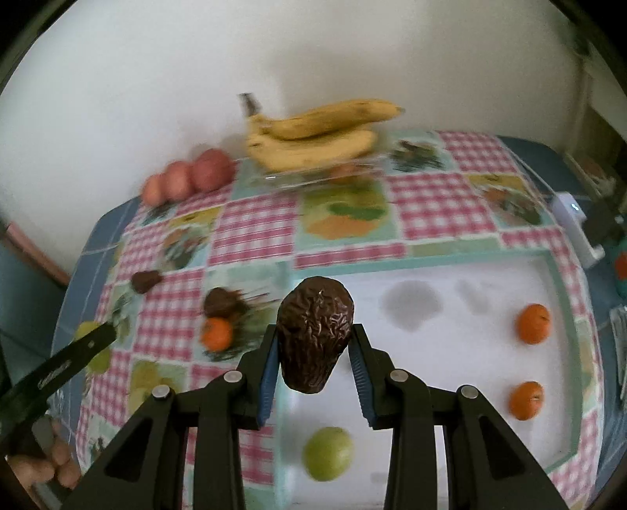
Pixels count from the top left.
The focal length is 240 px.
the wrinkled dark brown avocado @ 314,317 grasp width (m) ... 0.03
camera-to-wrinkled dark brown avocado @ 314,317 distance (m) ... 0.10
